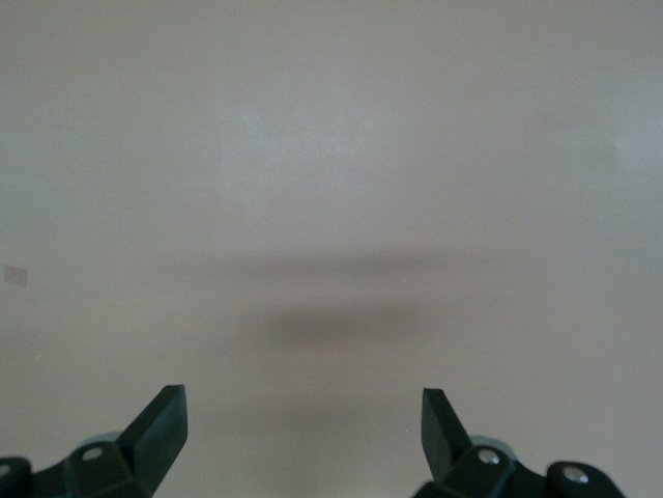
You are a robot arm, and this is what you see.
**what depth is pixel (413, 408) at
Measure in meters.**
0.589

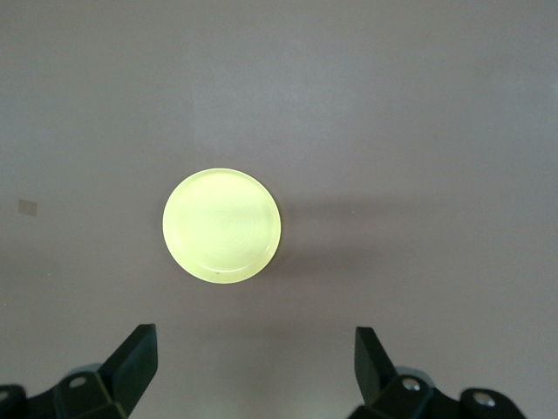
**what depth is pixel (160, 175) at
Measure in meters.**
0.536

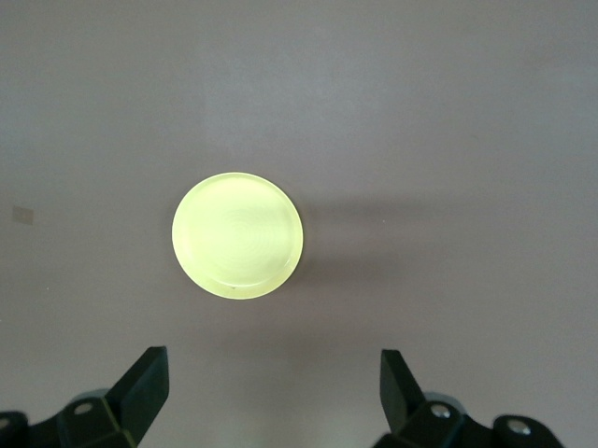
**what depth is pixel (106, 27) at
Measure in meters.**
0.475

